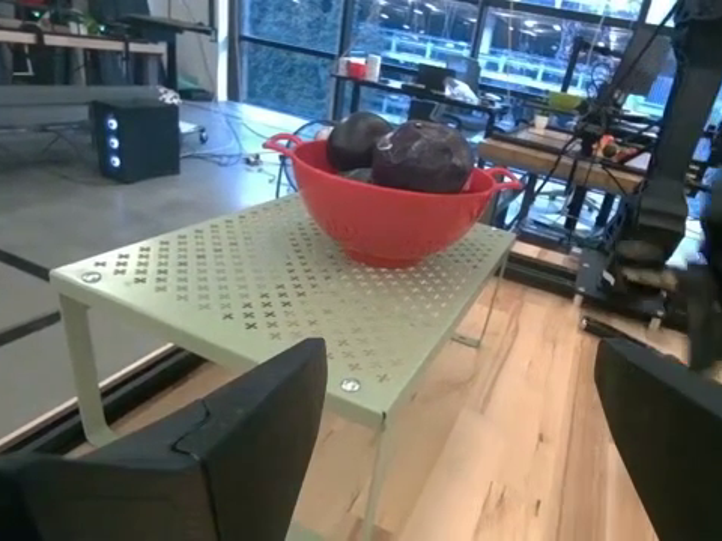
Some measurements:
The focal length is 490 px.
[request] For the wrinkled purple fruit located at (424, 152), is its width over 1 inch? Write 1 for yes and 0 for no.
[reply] 1
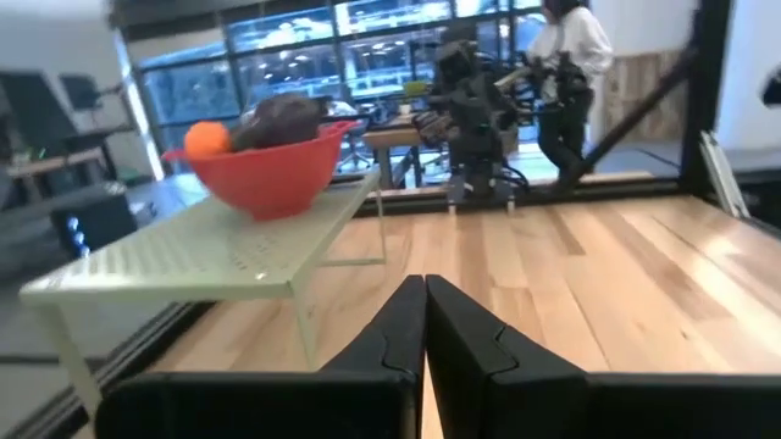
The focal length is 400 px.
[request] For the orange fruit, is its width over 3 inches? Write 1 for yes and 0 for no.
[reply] 0
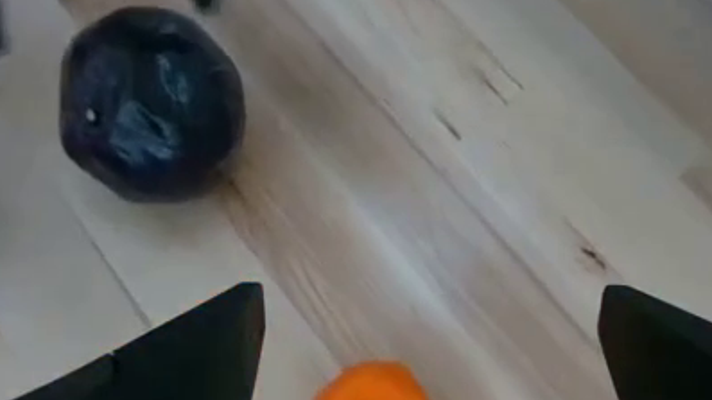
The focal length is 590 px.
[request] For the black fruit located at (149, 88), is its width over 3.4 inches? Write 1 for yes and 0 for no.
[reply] 0
